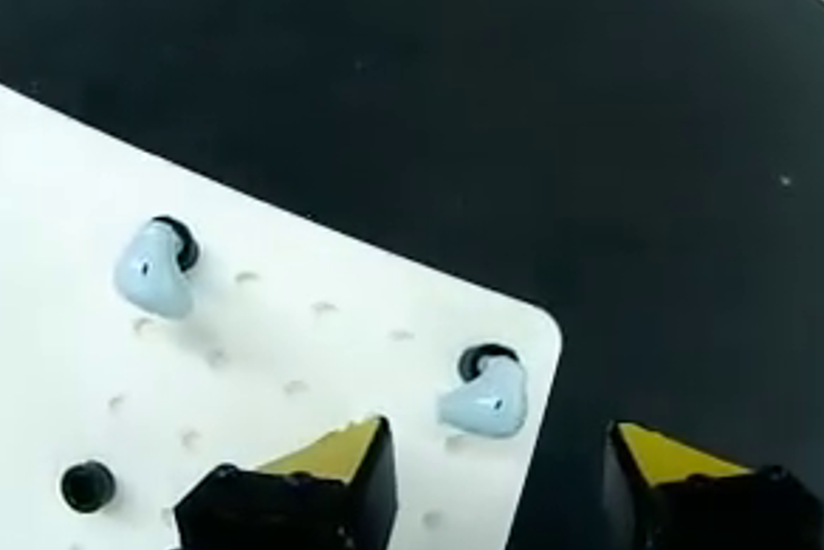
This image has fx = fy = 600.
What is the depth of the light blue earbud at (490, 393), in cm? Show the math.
Actual size ≈ 1.5 cm
Edge pixels: (447, 393), (526, 393)
Size in pixels = 526 − 447 = 79 px
Depth = focal length × actual size ÷ size in pixels = 600 × 1.5 ÷ 79 = 11.4 cm
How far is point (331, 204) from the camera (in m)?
0.151
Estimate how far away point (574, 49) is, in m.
0.193
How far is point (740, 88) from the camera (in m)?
0.218
